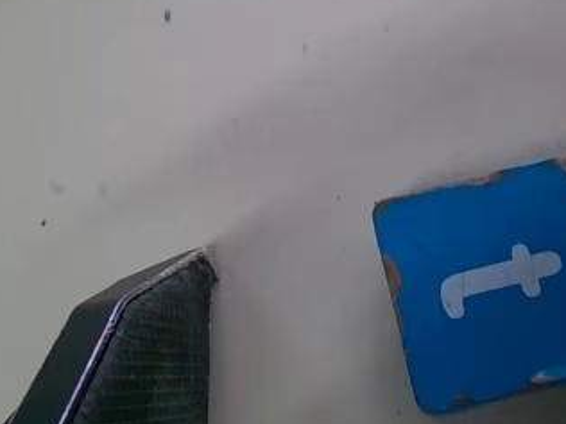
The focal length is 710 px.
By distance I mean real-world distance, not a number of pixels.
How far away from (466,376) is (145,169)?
6.4cm

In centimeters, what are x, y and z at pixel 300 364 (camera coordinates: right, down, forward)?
(0.3, 2.3, 10.7)

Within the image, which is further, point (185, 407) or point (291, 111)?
point (291, 111)

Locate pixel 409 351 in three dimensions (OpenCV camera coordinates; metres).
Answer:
(0.016, 0.018, 0.091)

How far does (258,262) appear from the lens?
0.114 meters

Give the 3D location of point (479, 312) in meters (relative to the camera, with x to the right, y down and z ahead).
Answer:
(0.026, 0.013, 0.091)

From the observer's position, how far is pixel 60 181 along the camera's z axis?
124 mm

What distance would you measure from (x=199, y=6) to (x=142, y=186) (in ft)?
0.115

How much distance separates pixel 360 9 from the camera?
0.125 meters

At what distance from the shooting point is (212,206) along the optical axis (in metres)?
0.118

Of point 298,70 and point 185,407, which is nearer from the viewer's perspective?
point 185,407

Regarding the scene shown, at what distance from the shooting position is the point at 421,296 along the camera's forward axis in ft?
0.306

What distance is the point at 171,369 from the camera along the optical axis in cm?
8.8

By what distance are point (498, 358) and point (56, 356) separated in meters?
0.052

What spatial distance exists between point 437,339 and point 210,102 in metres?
0.058

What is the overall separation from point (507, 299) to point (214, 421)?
0.047 m

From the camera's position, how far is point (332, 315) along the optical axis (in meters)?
0.109

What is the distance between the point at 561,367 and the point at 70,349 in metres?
0.058

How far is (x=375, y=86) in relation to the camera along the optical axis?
4.72 inches

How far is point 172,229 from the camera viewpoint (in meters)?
0.118

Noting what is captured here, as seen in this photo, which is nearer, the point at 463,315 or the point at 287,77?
the point at 463,315
